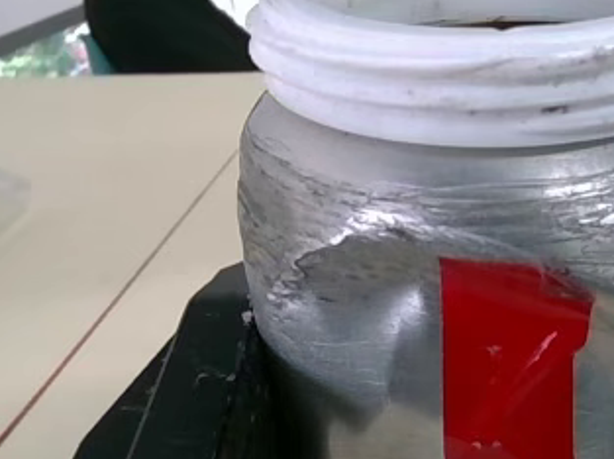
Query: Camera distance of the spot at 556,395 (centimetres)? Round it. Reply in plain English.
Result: The spot at 556,395 has a depth from the camera of 6 centimetres.
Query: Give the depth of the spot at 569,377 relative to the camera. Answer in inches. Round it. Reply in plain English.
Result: The estimated depth of the spot at 569,377 from the camera is 2 inches.
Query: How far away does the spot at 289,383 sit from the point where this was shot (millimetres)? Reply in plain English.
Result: The range from the camera to the spot at 289,383 is 72 millimetres.
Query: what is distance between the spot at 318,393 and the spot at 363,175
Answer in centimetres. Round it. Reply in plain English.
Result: The 3D distance between the spot at 318,393 and the spot at 363,175 comes to 2 centimetres.
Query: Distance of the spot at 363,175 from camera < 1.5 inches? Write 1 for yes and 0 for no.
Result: 0
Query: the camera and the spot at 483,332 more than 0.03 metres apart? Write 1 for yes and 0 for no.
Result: 1
